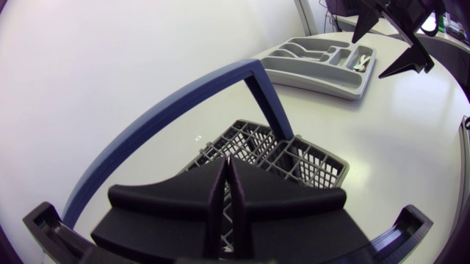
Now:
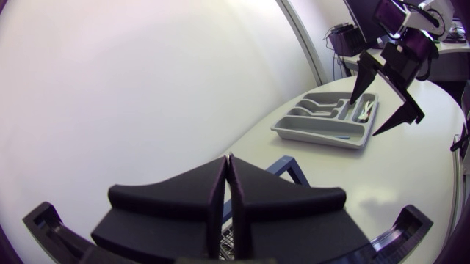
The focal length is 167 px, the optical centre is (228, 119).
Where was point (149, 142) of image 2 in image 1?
[113, 86]
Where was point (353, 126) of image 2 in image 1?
[348, 74]
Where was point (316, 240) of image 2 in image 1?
on the gripper
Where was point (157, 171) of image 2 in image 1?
[122, 119]
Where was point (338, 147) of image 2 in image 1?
[328, 95]
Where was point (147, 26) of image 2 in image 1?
out of view
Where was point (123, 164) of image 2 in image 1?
[87, 114]
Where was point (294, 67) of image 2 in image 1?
[282, 15]
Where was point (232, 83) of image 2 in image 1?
[209, 22]
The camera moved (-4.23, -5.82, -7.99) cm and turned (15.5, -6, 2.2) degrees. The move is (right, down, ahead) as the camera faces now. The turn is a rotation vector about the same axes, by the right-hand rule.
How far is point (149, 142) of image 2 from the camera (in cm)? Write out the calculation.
Match in image 1: (113, 86)
Lens distortion: too large to triangulate
Estimated depth ≈ 63.8 cm
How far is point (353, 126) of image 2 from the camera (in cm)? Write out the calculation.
Match in image 1: (348, 74)
Lens distortion: too large to triangulate
Estimated depth ≈ 38.7 cm
